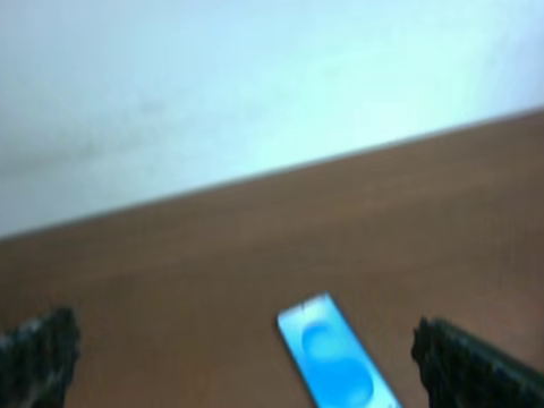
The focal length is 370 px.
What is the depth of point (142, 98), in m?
0.527
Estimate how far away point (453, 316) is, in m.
0.424
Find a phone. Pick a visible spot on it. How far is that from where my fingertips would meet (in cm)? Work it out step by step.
Where the fingertips would meet: at (249, 334), depth: about 9.5 cm
Phone: at (341, 375), depth: about 39.2 cm
Forward = object depth - fingertip depth = 39.2 - 9.5 = 29.7 cm
Right of the fingertips: about 9.5 cm
Down from the fingertips: about 15.0 cm
Distance = sqrt(forward^2 + right^2 + down^2) = sqrt(29.7^2 + 9.5^2 + 15.0^2) = 34.6 cm
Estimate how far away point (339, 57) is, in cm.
54.0
